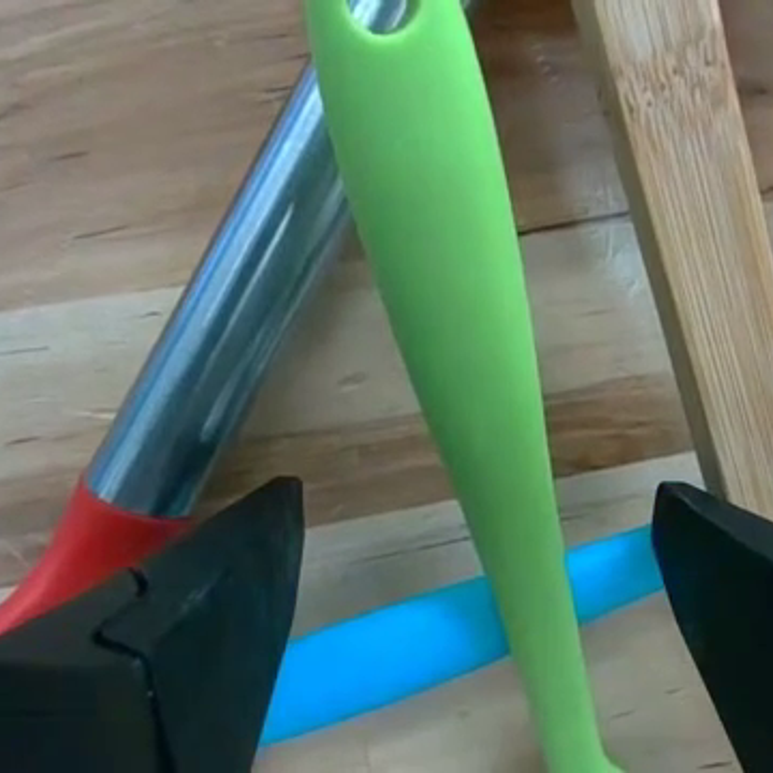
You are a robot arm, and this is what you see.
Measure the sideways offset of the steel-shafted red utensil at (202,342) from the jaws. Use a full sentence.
With respect to the gripper tips, the lateral displacement of the steel-shafted red utensil at (202,342) is 3.8 centimetres left.
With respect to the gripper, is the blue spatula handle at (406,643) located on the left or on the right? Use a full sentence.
To reach the blue spatula handle at (406,643), the hand has to go left.
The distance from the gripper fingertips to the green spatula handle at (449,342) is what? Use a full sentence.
The distance separating the green spatula handle at (449,342) from the fingertips is 4.1 centimetres.
